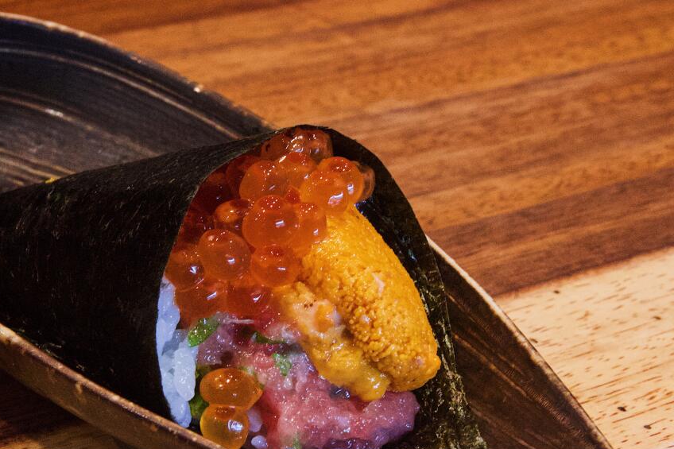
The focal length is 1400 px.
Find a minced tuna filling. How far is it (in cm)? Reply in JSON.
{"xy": [302, 398], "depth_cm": 20.3}
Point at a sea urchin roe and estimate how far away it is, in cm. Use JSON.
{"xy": [373, 299], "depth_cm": 19.8}
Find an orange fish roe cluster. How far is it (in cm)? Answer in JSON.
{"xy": [259, 222], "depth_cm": 19.9}
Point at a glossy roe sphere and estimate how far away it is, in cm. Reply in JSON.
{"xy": [230, 388], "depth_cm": 19.9}
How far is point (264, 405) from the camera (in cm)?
20.4
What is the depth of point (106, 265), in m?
0.205
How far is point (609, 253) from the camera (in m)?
0.259
